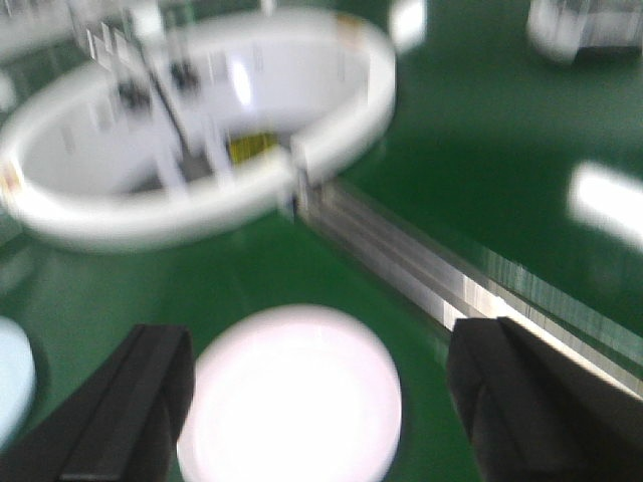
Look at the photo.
[INFO] point (525,443) depth: 3 in
[INFO] far object point (438,170) vs point (439,99): point (439,99)
[INFO] true distance point (525,443) to point (399,293): 17 in
